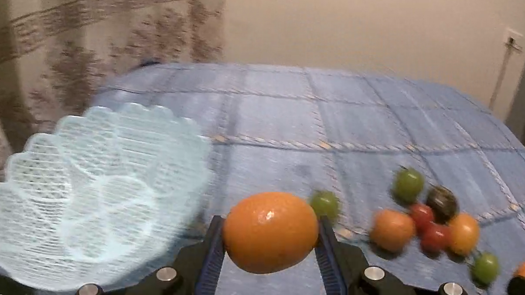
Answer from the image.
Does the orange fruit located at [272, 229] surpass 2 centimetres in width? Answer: Yes
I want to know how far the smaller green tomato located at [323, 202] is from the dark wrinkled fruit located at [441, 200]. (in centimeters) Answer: About 13.2 centimetres apart.
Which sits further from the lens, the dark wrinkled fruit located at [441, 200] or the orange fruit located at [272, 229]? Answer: The dark wrinkled fruit.
